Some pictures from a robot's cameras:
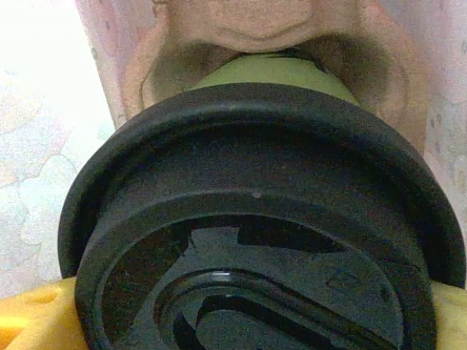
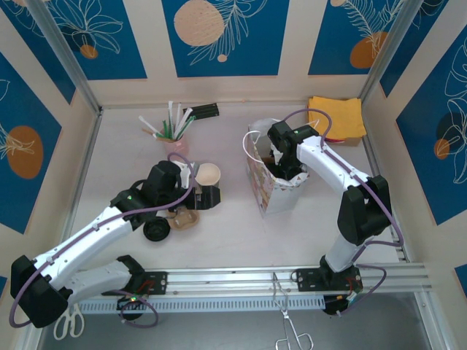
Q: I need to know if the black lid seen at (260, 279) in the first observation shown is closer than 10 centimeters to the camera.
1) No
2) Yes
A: 2
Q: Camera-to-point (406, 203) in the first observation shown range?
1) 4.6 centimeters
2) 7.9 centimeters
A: 2
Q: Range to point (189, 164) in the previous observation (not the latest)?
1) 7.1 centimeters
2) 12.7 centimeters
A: 1
